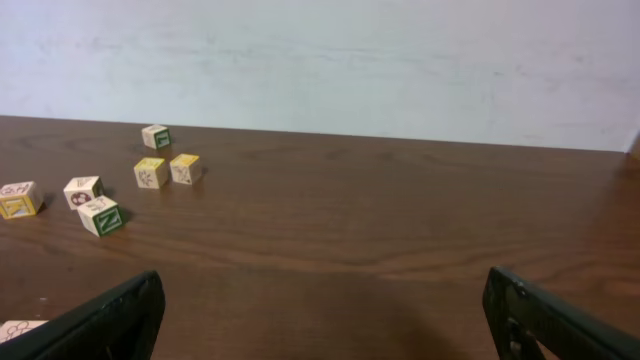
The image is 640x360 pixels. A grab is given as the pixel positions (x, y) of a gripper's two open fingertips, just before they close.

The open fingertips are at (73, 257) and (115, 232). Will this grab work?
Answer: No

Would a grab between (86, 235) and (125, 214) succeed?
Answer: Yes

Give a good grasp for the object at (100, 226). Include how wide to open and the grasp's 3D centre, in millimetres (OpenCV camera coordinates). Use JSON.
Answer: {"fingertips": [[70, 243], [131, 204]], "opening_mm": 75, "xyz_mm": [-240, 49, 362]}

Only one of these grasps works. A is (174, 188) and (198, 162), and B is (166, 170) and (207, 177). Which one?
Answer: A

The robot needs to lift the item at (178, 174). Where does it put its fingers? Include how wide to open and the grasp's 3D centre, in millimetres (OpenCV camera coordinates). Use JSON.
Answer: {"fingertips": [[171, 184], [209, 167]], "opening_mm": 61, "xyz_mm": [-176, -4, 454]}

